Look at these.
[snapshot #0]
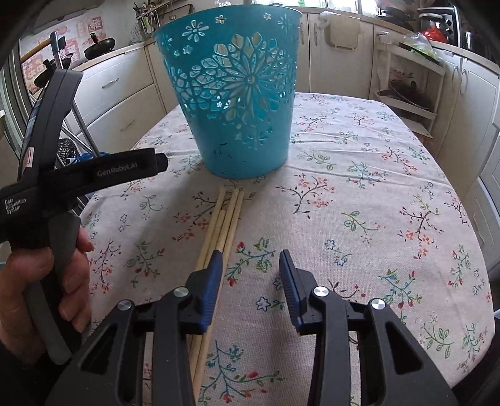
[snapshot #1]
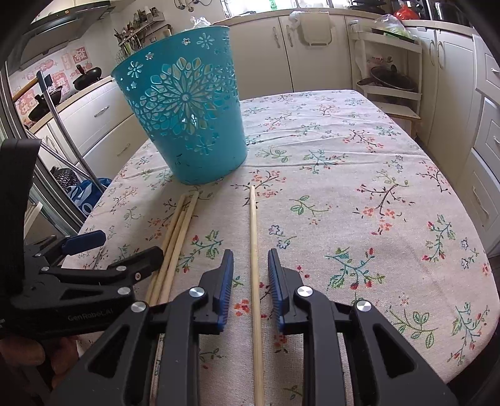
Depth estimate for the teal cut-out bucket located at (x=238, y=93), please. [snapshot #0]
From the lens, the teal cut-out bucket located at (x=238, y=93) is about 12.2 cm away.

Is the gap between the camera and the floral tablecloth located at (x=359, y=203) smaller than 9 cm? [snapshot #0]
no

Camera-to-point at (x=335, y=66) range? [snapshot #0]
The point at (x=335, y=66) appears at a camera distance of 78.3 cm.

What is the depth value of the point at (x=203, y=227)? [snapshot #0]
The estimated depth of the point at (x=203, y=227) from the camera is 15.8 cm.

